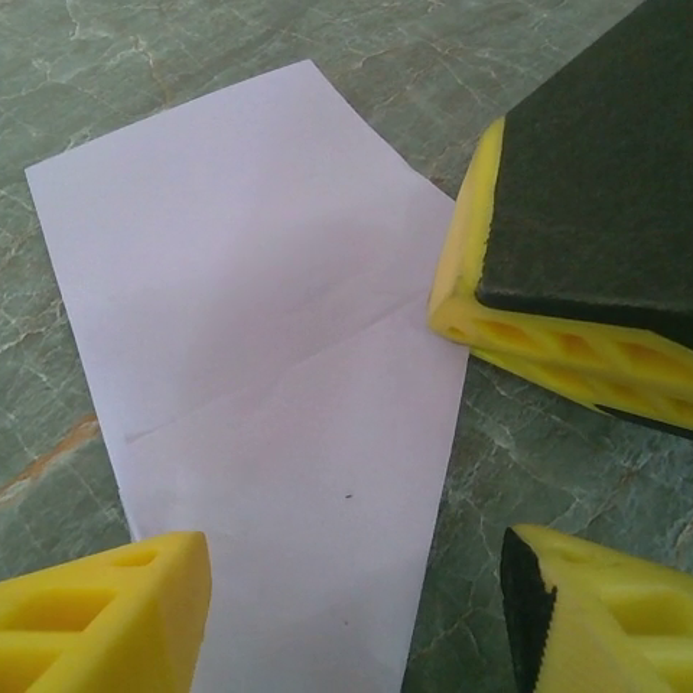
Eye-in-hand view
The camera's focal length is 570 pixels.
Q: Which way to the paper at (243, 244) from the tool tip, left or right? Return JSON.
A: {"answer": "left"}
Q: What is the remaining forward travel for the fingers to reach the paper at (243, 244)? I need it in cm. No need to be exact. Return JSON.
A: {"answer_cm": 8}
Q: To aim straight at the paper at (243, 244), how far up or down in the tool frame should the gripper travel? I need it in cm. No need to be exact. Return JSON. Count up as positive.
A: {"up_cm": 3}
